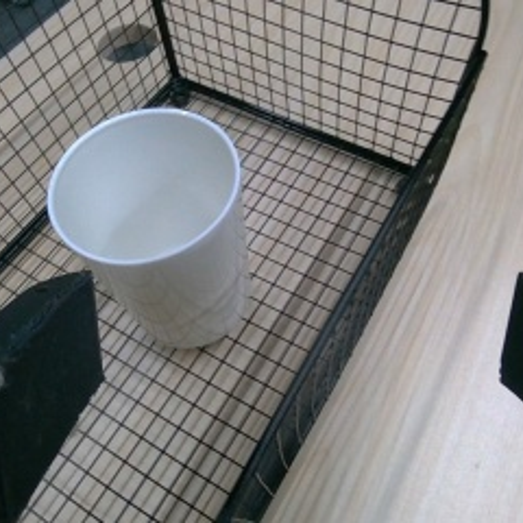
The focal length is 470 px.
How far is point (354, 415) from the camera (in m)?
0.237
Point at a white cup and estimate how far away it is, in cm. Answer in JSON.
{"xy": [144, 208], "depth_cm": 23.9}
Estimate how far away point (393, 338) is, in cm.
25.5
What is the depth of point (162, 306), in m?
0.191
